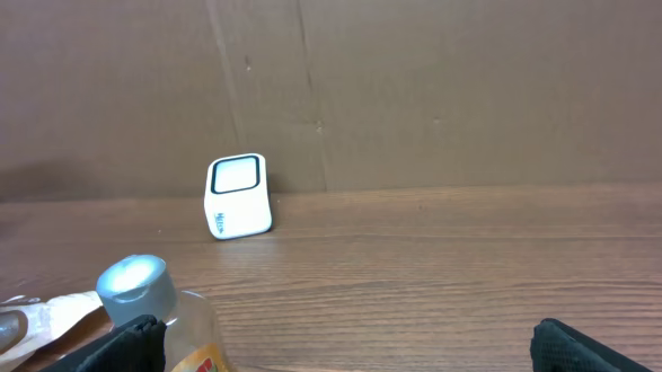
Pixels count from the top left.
Input: Teleop check — nudging the hand 0.04 m forward, would it still be short of the bottle?
Output: yes
Input: For alignment with the bottle, is a rightward move of the end effector required?
Output: no
